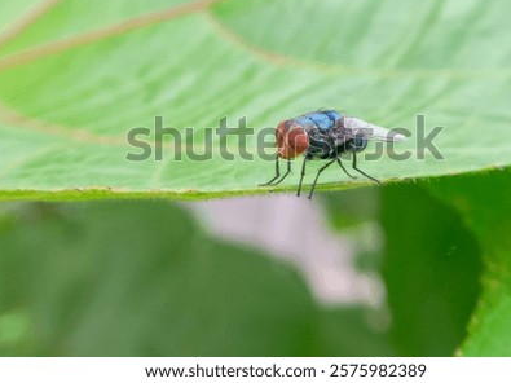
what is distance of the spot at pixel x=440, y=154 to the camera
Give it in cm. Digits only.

8.4

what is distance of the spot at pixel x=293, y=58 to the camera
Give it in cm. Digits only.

10.0

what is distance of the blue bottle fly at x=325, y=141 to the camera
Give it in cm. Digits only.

10.5

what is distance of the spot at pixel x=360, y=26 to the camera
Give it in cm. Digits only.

10.3

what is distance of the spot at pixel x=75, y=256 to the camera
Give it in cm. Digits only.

15.1

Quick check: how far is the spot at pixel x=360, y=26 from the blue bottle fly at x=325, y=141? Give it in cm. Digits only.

1.0

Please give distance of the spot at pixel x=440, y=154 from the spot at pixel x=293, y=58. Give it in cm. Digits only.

2.0

